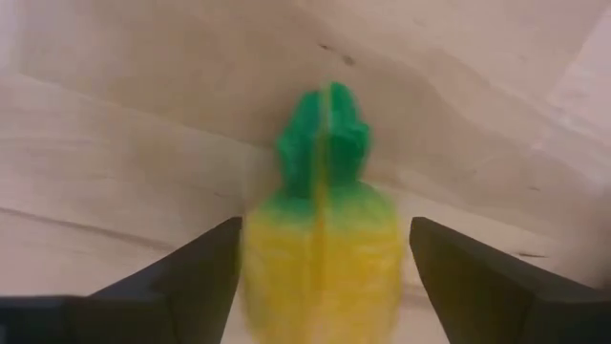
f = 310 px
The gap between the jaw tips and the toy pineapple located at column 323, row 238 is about 0.025 m.
